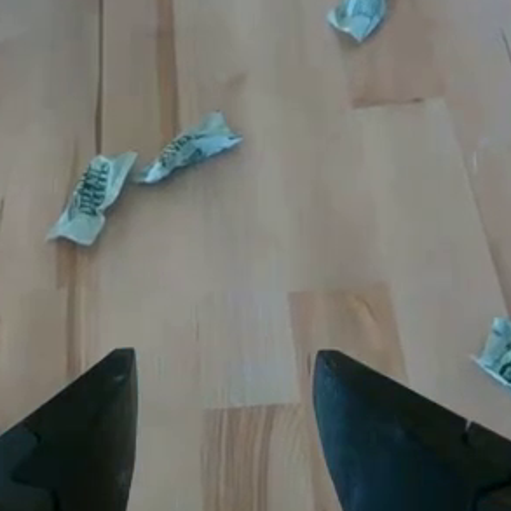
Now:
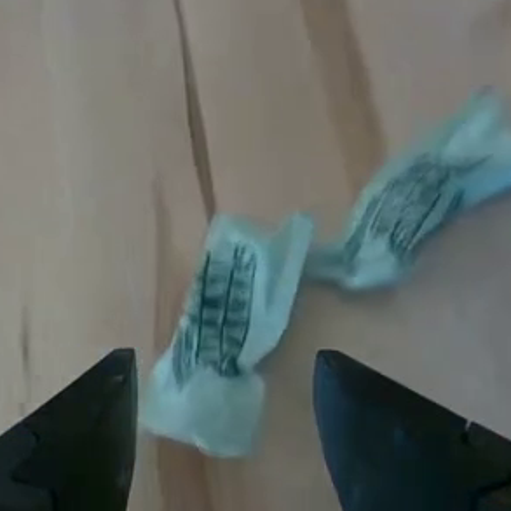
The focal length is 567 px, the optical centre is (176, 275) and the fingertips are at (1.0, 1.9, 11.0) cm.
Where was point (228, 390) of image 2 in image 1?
[89, 219]
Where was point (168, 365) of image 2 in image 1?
[66, 214]
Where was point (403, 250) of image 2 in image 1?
[165, 164]
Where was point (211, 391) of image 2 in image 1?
[82, 220]
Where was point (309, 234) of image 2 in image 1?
[134, 159]
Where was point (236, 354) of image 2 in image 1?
[96, 208]
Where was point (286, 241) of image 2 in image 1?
[123, 160]
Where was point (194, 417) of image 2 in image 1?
[73, 229]
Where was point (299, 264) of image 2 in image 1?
[126, 170]
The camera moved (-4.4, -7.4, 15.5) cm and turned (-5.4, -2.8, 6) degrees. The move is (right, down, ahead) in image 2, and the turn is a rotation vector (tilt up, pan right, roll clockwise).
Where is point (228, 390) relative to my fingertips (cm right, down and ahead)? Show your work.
Match in image 1: (89, 219)
Lens distortion: small
With the camera's turn undone = (89, 219) rotated by (5.4, 2.8, -6) degrees = (108, 173)
Disparity in y = 173 - 390 = -217 px
Pixels from centre = 173 - 275 = -102 px
Depth = (focal length · move down - pixels from centre · move ahead) / disparity = (567 · (-7.4) - (-102) · 15.5) / (-217) = (-4195.8 - (-1581)) / (-217) = -2614.8 / (-217) = 12.0 cm
Right of the camera = (x - centre x) · depth / focal length = (228 - 176) · 12.0 / 567 = 1.1 cm
Down from the camera = (y - centre y) · depth / focal length = (390 - 275) · 12.0 / 567 = 2.4 cm
From the fingertips = (right, down, depth) - fingertips = (1.1, 2.4, 12.0) - (1.0, 1.9, 11.0) = (0.1, 0.5, 1.0) cm
Between the fingers? maybe
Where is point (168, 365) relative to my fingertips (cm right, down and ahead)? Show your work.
Match in image 1: (66, 214)
Lens distortion: small
With the camera's turn undone = (66, 214) rotated by (5.4, 2.8, -6) degrees = (85, 171)
Disparity in y = 171 - 365 = -194 px
Pixels from centre = 171 - 275 = -104 px
Depth = (focal length · move down - pixels from centre · move ahead) / disparity = (567 · (-7.4) - (-104) · 15.5) / (-194) = (-4195.8 - (-1612)) / (-194) = -2583.8 / (-194) = 13.3 cm
Right of the camera = (x - centre x) · depth / focal length = (168 - 176) · 13.3 / 567 = -0.2 cm
Down from the camera = (y - centre y) · depth / focal length = (365 - 275) · 13.3 / 567 = 2.1 cm
From the fingertips = (right, down, depth) - fingertips = (-0.2, 2.1, 13.3) - (1.0, 1.9, 11.0) = (-1.2, 0.2, 2.3) cm
Between the fingers? no
